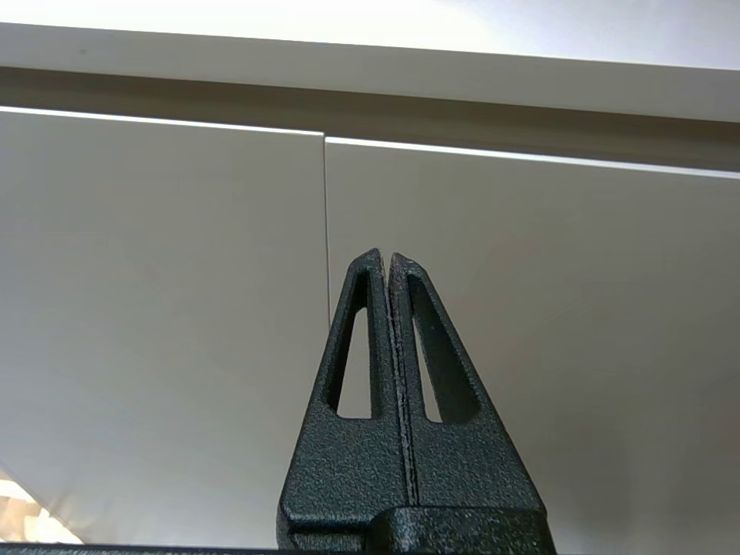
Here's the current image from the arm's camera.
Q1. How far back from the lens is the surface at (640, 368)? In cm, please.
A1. The camera is 37 centimeters from the surface at (640, 368).

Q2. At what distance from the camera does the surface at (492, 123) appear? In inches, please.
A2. It's about 10 inches away.

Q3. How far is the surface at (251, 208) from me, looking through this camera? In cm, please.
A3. Depth: 30 centimeters.

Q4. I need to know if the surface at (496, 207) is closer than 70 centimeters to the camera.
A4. yes

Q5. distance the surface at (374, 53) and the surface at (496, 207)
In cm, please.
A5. The distance is about 11 centimeters.

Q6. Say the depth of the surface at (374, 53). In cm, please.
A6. The surface at (374, 53) sits about 23 centimeters away.

